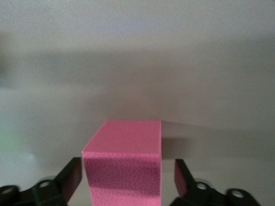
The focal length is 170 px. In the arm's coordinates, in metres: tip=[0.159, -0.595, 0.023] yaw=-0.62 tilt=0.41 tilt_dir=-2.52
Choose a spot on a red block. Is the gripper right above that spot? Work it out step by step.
Red block: pixel (124, 169)
Going straight down, the gripper lands at: (128, 167)
Offset right in the picture ≈ 0.005 m (measured in the arm's xy plane; from this camera angle, the point appears left of the landing spot)
Offset up in the picture ≈ 0.032 m
Picture right, in the arm's axes = (cos(yaw), sin(yaw)) = (cos(-0.62), sin(-0.62)) = (0.814, -0.581)
Picture up, in the arm's axes = (-sin(yaw), cos(yaw)) = (0.581, 0.814)
Move = offset right * picture right + offset up * picture up = 0.005 * (0.814, -0.581) + 0.032 * (0.581, 0.814) = (0.023, 0.023) m
New position = tip + move = (0.159, -0.595) + (0.023, 0.023) = (0.182, -0.572) m
Length of the move = sqrt(0.023^2 + 0.023^2) = 0.033 m
Lined up (within 0.02 m)? 0.033 >= 0.02, so no
